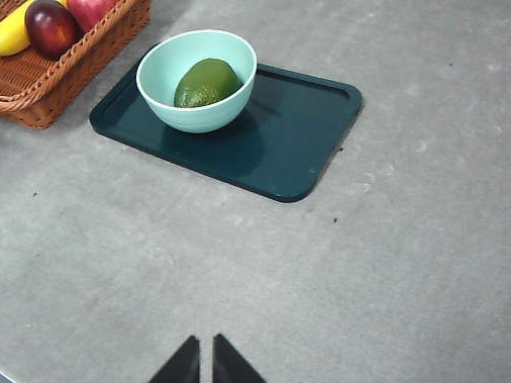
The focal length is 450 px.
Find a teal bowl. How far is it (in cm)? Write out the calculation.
Pixel: (170, 60)
Opposite edges: (136, 81), (253, 81)
Size in pixels = 253 - 136 = 117 px
Actual size ≈ 11.6 cm
Distance = focal length · actual size / size in pixels = 450 · 11.6 / 117 = 44.6 cm
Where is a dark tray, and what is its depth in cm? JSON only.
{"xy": [273, 152], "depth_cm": 45.5}
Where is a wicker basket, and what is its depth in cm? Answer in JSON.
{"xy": [39, 98], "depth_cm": 47.0}
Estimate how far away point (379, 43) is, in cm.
52.6
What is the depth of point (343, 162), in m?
0.441
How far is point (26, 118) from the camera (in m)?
0.506
